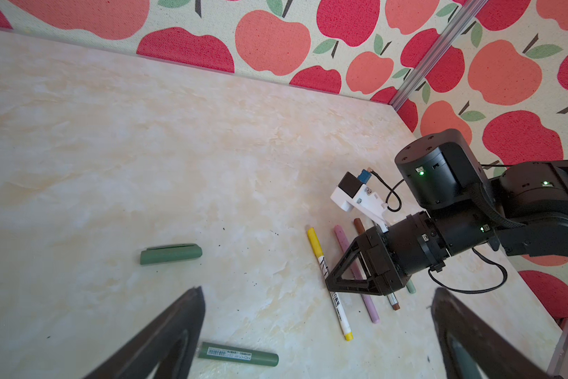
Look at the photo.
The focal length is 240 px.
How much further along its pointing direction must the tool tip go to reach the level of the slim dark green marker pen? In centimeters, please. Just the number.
6.8
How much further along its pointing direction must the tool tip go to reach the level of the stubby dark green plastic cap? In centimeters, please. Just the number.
12.9
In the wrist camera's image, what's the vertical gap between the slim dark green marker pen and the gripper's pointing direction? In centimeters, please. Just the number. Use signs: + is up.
-17.4
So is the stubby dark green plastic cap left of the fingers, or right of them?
left
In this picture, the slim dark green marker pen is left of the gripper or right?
left
